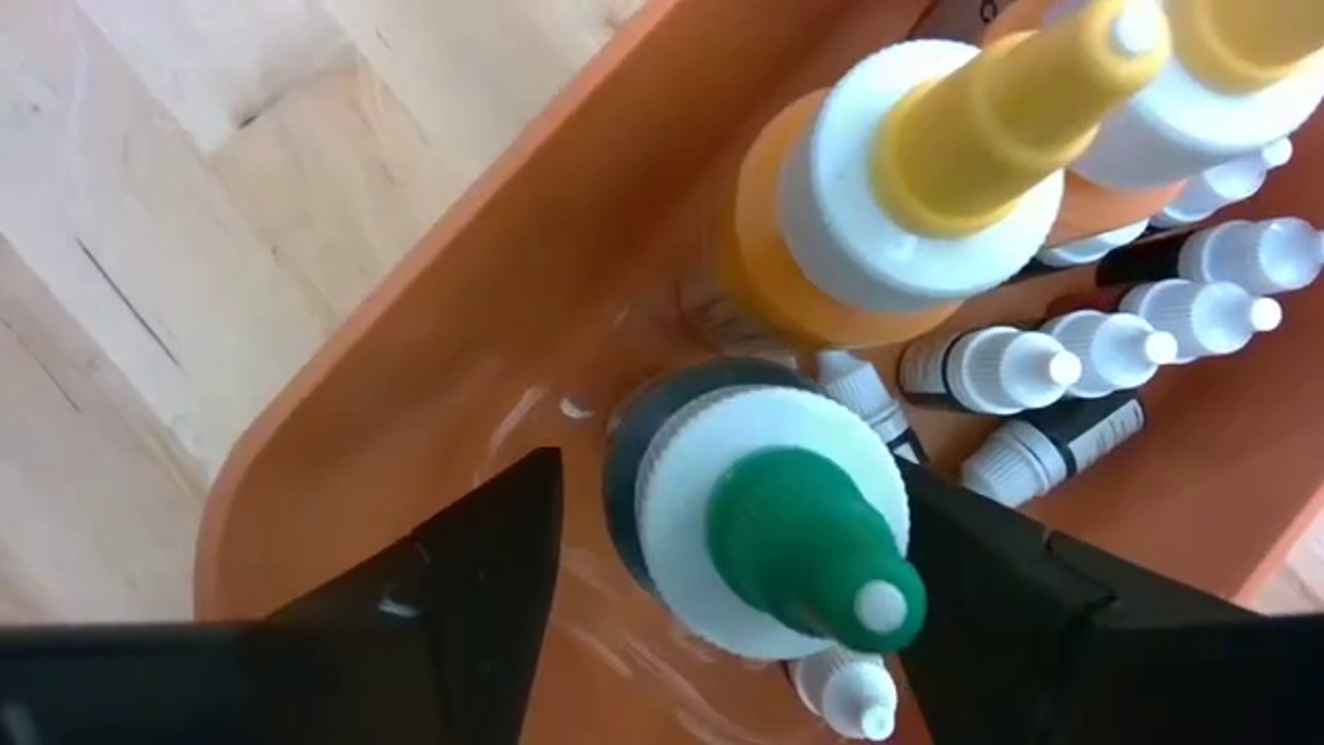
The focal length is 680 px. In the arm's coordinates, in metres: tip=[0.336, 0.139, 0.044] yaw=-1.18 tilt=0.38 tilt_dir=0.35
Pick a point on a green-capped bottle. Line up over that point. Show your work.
Green-capped bottle: pixel (776, 528)
Going straight down, the gripper lands at: (724, 484)
Gap right in the picture ≈ -0.002 m
Gap up in the picture ≈ 0.005 m (measured in the arm's xy plane; from this camera angle, the point appears below the landing spot)
Picture right, in the arm's axes = (cos(yaw), sin(yaw)) = (cos(-1.18), sin(-1.18)) = (0.381, -0.925)
Picture up, in the arm's axes = (-sin(yaw), cos(yaw)) = (0.925, 0.381)
Move = gap right × picture right + gap up × picture up = -0.002 × (0.381, -0.925) + 0.005 × (0.925, 0.381) = (0.004, 0.004) m
New position = tip + move = (0.336, 0.139) + (0.004, 0.004) = (0.340, 0.143) m
Length of the move = √(0.004² + 0.004²) = 0.006 m
Lined up before the move (within 0.02 m)? 0.006 < 0.02, so yes
